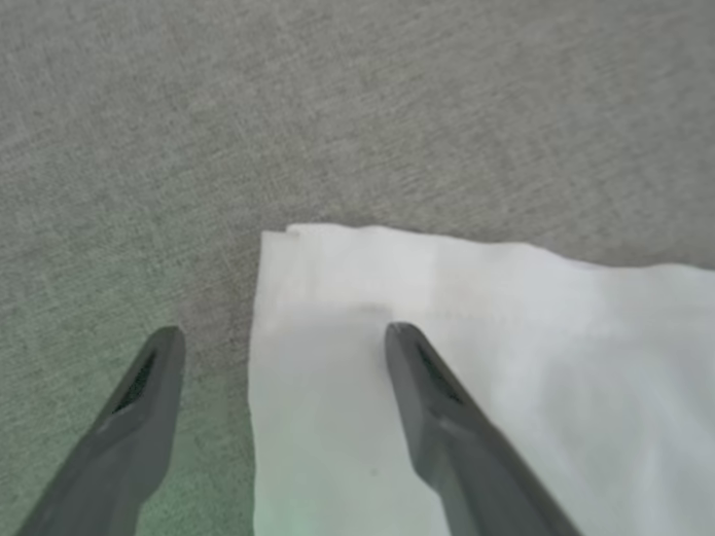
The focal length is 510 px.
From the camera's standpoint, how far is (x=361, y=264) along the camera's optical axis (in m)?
0.130

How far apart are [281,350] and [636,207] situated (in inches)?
4.03

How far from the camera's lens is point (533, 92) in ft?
0.472

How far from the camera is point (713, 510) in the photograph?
131 millimetres

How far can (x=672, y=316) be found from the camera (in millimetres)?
139

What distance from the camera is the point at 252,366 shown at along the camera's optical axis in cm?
12.5

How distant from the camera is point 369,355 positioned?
5.08 inches

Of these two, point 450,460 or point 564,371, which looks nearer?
point 450,460

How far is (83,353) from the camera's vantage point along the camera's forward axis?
118 mm

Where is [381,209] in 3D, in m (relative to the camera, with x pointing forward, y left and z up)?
(0.133, -0.006, 0.015)

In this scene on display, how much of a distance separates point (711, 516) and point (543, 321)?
0.062m

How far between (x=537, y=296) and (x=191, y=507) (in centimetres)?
10.0

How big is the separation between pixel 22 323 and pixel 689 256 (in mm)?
176

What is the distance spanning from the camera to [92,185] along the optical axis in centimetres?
12.2

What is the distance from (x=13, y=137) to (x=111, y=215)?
34 millimetres

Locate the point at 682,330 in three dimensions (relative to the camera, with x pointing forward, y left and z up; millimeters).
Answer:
(139, -82, -16)

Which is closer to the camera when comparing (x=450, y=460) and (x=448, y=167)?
(x=450, y=460)

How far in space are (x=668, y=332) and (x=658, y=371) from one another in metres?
0.011

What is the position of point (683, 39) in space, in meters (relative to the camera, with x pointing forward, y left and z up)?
(0.153, -0.093, 0.066)

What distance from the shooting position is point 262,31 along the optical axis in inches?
5.25

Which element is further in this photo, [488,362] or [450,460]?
[488,362]
